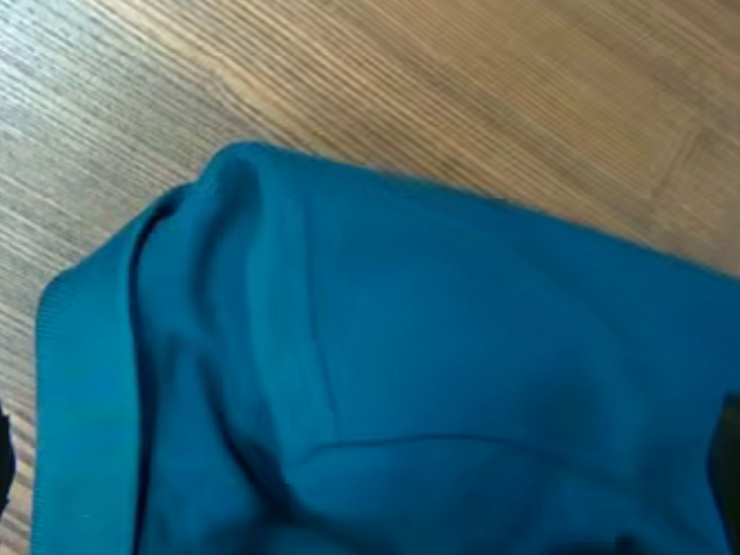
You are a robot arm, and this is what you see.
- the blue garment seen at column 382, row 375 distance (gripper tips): 15.5 cm
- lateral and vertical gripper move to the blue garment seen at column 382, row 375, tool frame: right: 0.6 cm, down: 9.8 cm
